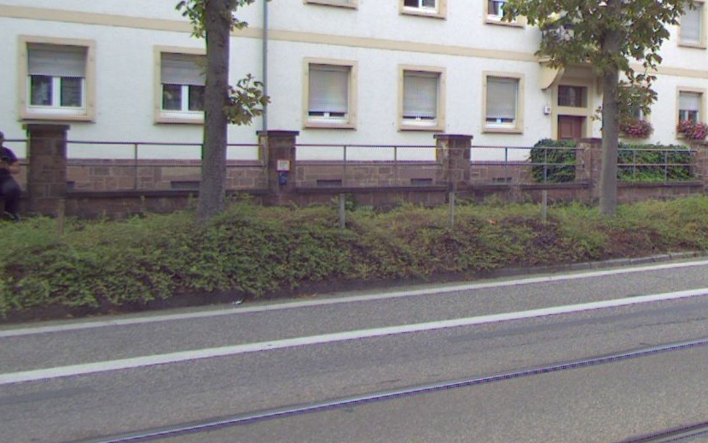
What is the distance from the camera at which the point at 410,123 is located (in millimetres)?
22491

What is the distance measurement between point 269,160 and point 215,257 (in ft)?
18.1

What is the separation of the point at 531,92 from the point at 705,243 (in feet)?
40.9

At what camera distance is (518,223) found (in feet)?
36.6

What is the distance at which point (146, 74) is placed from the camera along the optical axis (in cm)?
1927

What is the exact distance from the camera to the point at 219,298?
29.1 feet

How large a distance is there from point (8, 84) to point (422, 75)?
1016cm

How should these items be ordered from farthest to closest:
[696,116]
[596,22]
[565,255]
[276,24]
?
[696,116]
[276,24]
[596,22]
[565,255]

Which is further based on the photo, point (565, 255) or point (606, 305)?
point (565, 255)

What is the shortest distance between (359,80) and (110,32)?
6.17m

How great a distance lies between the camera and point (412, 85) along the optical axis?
74.1 feet

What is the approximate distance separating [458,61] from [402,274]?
14.1 meters

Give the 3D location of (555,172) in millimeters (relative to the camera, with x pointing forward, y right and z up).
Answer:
(20259, 4984, 1142)

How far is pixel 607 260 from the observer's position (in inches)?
445

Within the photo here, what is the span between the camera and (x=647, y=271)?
392 inches

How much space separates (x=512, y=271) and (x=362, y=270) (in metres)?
2.08

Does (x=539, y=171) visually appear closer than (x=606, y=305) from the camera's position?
No

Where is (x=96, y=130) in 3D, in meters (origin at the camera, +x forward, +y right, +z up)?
(18.95, -5.54, 1.95)

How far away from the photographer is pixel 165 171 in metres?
19.7

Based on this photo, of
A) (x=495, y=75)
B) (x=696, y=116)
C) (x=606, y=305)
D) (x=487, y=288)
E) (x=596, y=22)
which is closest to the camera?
(x=606, y=305)

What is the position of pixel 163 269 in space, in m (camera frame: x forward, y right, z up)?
(8.80, -1.89, -0.45)

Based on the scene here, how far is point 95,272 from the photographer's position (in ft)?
28.0

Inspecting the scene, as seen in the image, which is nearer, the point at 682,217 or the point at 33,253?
the point at 33,253
